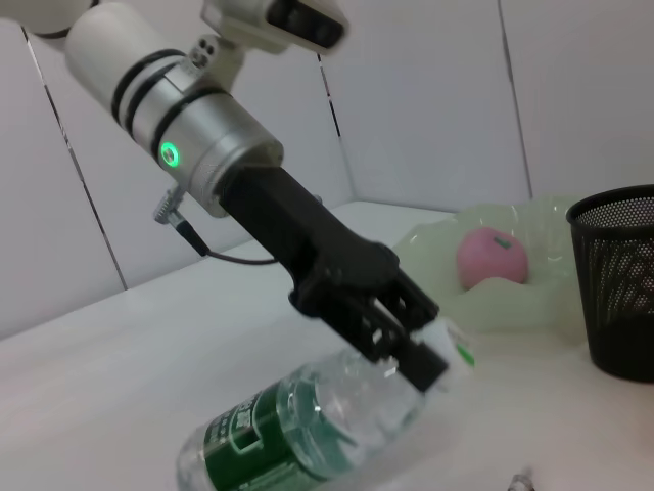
1. Need the closer of point (171, 88) and the pink peach at (492, 259) to the camera.
Point (171, 88)
2. Tell me how far it is between point (13, 456) and the pink peach at (492, 259). [centimeters]
43.2 cm
3. Need to know if point (13, 456) is further from the camera than point (176, 363).
No
4. From the viewpoint of this shot, is point (153, 313) under 130 cm away?
Yes
5. 20 cm — is point (581, 335) closer than that to the camera?
No
6. In three-dimensional space, how far apart are point (176, 363) and point (581, 335) in centimeters?
37.0 cm
7. Would point (430, 361) be farther from the viewpoint than point (591, 285)?
No
8. Please determine how far apart point (430, 361) and point (591, 285) are. [centimeters]
14.7 cm
